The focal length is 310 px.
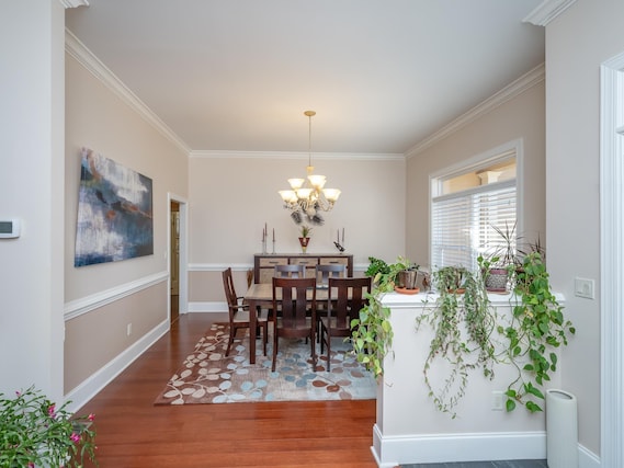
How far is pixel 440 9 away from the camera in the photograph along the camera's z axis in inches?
81.2

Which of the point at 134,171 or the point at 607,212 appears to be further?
the point at 134,171

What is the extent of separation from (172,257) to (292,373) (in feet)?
15.4

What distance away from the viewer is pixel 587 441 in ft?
6.11

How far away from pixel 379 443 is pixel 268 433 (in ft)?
2.50

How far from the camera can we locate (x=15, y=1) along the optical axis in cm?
158

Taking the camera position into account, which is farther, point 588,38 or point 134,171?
point 134,171

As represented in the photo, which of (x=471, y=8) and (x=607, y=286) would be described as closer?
(x=607, y=286)

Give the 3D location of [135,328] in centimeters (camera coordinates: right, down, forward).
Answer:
(-196, 105, 335)

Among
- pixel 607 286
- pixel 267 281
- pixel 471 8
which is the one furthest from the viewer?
pixel 267 281

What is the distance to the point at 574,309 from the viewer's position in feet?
6.34

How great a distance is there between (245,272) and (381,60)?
12.9 ft

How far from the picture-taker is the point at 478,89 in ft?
10.6

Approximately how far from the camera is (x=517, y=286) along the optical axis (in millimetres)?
2042

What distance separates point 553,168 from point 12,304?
129 inches

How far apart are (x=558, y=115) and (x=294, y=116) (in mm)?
2580

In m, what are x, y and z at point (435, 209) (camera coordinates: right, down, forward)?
(1.88, -0.37, 4.83)

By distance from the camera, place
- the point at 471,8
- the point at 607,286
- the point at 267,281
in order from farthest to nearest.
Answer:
the point at 267,281
the point at 471,8
the point at 607,286

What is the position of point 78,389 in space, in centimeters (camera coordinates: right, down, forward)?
(-184, 123, 236)

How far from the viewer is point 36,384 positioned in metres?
1.56

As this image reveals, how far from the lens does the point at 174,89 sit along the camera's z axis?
3.03 m

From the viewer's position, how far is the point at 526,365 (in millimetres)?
1967

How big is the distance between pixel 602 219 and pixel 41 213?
9.90 feet
